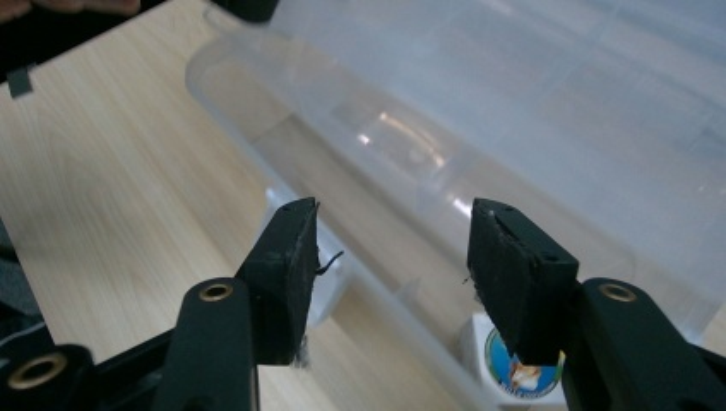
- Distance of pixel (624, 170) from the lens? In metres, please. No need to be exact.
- Approx. 0.31 metres.
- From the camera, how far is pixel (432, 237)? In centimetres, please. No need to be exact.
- Approx. 29 centimetres.
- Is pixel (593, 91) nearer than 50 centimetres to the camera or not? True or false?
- True.
